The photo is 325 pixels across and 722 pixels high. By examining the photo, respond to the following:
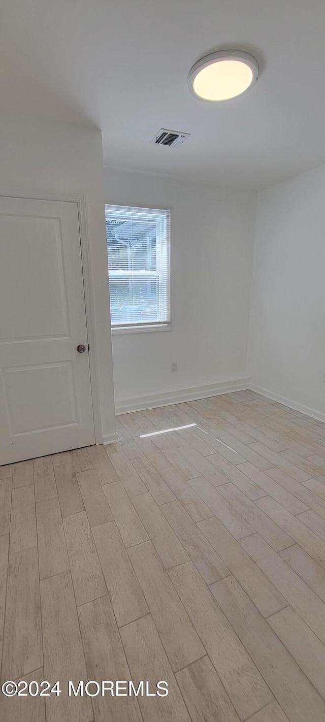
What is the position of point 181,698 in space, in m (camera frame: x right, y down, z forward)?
(0.07, 1.18, 1.05)

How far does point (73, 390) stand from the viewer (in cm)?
252

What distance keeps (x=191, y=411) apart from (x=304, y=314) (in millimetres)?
1668

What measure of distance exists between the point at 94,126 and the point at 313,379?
308 centimetres

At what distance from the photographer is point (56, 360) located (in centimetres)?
240

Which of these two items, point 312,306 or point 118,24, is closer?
point 118,24

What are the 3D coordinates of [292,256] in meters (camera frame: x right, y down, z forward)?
(1.47, -1.18, 3.39)

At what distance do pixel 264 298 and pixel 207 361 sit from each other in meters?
1.08

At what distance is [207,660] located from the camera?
115 centimetres

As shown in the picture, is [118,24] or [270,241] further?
[270,241]

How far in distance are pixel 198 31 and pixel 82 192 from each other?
46.6 inches

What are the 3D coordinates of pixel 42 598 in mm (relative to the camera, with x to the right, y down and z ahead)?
(-554, 1100, 1393)

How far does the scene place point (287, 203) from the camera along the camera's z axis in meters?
3.37

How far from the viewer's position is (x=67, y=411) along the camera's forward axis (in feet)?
8.32

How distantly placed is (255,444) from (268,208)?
9.12 feet

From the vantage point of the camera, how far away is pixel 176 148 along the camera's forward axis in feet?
8.30

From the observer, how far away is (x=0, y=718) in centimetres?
101

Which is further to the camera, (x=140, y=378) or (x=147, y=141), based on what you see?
(x=140, y=378)

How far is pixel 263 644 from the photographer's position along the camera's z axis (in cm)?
121

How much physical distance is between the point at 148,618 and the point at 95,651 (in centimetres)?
23

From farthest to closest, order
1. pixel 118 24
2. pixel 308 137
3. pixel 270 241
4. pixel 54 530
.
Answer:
1. pixel 270 241
2. pixel 308 137
3. pixel 54 530
4. pixel 118 24

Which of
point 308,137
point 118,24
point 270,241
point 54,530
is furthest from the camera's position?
point 270,241

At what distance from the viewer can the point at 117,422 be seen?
3.22 metres
